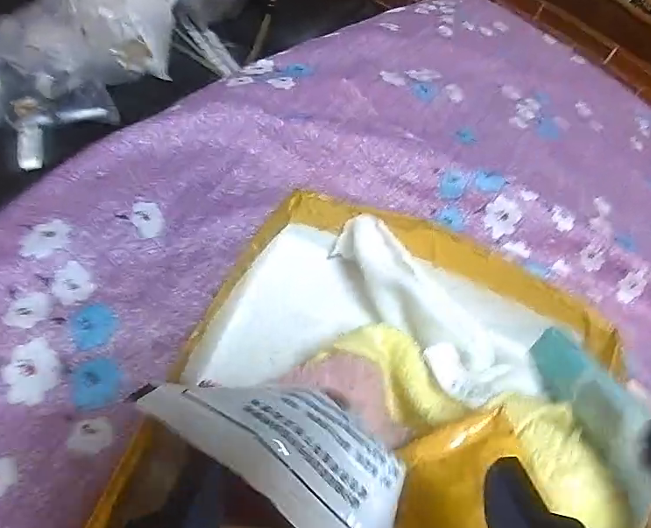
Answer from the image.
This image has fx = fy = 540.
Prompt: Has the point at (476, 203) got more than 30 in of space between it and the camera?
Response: no

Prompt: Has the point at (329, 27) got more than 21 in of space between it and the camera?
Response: yes

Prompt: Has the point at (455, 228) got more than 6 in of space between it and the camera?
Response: yes

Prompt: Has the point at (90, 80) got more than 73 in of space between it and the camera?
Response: no

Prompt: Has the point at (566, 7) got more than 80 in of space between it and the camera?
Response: no

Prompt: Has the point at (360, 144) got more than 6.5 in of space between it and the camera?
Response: yes

